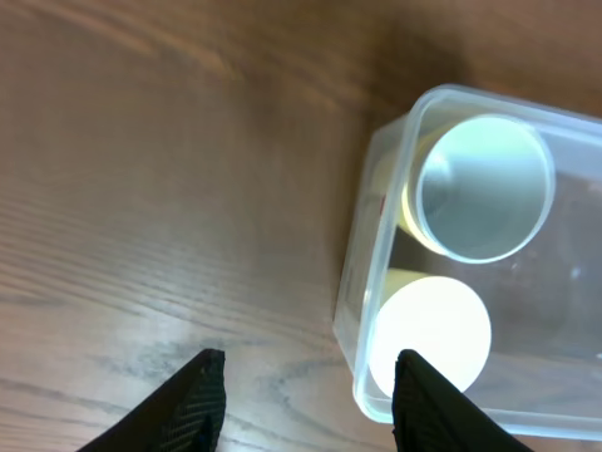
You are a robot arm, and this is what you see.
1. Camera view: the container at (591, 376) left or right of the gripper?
right
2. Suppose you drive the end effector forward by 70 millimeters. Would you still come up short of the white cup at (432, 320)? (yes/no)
yes
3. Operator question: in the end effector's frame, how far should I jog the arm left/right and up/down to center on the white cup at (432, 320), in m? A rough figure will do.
0.08 meters right, 0.08 meters down
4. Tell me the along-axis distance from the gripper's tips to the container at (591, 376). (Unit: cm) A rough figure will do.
21 centimeters
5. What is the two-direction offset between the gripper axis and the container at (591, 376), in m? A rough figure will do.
0.27 meters right, 0.21 meters down
